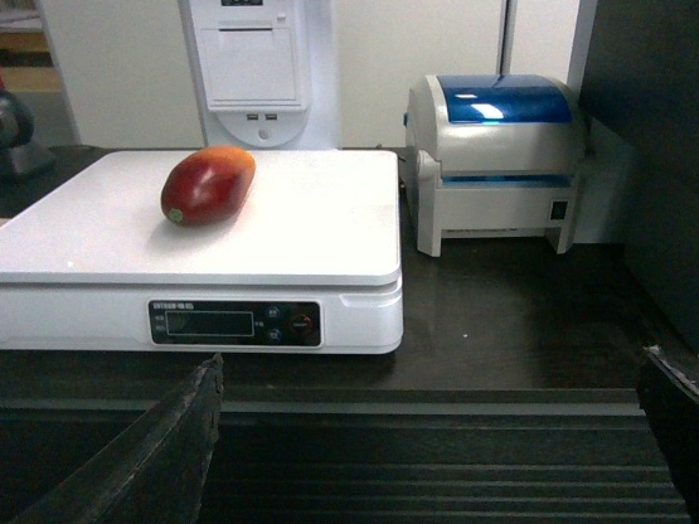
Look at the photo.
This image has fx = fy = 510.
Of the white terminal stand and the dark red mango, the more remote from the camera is the white terminal stand.
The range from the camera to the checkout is 43.0 cm.
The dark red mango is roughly 7.0 cm across.
